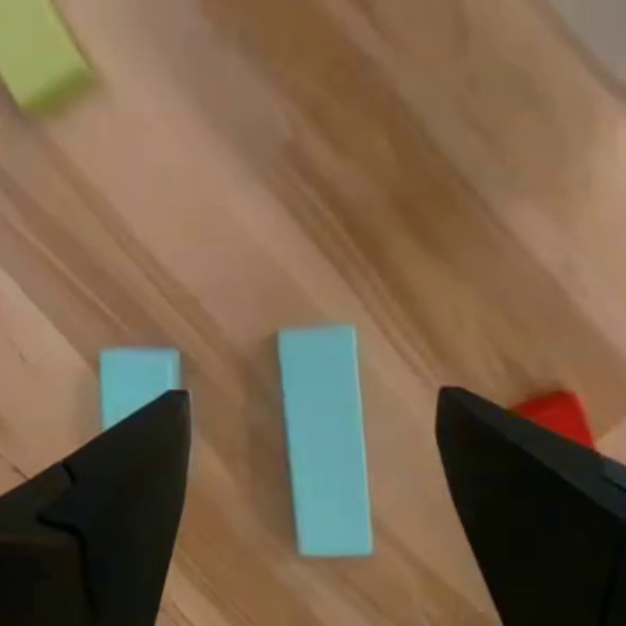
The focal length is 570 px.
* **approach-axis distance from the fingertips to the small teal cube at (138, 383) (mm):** 104
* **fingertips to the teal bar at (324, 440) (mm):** 116
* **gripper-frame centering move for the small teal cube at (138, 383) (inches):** left: 2.4 and down: 1.9
